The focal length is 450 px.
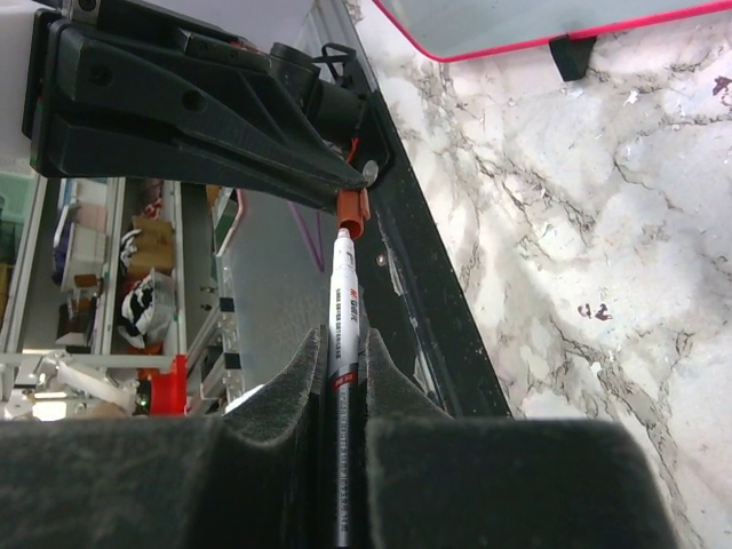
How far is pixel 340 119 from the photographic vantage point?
1.637 feet

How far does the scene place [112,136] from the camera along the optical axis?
17.0 centimetres

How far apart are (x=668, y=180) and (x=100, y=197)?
268.1 cm

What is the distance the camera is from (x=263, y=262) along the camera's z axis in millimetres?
751

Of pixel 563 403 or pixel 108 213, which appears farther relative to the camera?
pixel 108 213

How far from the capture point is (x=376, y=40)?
1.724ft

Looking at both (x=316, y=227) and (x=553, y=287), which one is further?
(x=316, y=227)

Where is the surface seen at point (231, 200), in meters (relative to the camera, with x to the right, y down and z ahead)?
(-0.282, -0.157, 0.914)

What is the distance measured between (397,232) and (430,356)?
13.1cm

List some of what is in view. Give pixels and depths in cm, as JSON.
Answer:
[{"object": "white marker", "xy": [343, 309], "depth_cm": 14.9}]

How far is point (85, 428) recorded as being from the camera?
0.112 feet

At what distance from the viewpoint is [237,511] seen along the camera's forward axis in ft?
0.164

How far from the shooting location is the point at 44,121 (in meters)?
0.165

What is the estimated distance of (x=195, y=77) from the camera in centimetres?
19.3

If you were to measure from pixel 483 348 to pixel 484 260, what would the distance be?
0.069 meters

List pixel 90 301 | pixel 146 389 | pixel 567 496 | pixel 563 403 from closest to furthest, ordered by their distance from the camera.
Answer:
pixel 567 496 < pixel 563 403 < pixel 146 389 < pixel 90 301

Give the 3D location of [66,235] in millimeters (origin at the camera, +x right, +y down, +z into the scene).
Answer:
(-1470, -208, 2154)

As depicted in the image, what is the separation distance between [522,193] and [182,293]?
215.4cm
